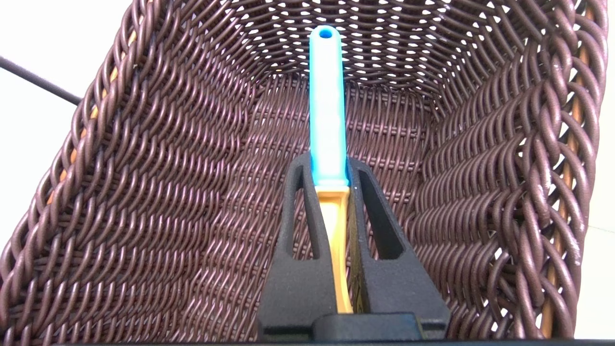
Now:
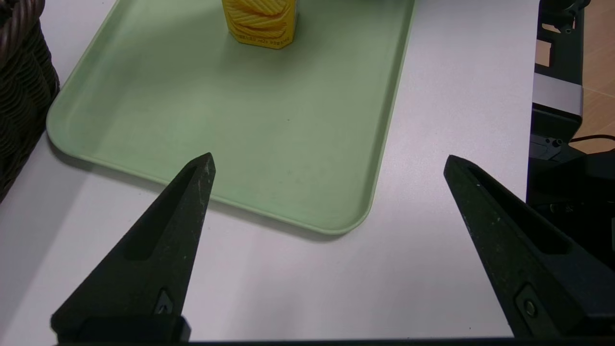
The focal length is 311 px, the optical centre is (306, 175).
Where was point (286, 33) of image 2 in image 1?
out of view
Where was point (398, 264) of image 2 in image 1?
out of view
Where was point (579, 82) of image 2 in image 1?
out of view
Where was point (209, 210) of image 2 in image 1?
out of view
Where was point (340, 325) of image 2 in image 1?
out of view
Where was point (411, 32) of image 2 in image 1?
out of view
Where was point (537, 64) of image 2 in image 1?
out of view
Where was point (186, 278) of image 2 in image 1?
on the gripper
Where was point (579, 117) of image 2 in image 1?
out of view
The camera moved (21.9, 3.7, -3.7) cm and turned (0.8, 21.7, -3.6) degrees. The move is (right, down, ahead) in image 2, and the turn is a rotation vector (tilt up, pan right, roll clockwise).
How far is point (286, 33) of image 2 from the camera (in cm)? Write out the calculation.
In image 1: out of view, so can't triangulate
Depth by eye ~ 27.9 cm
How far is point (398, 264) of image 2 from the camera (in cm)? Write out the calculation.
In image 1: out of view, so can't triangulate
Depth by eye ~ 25.0 cm
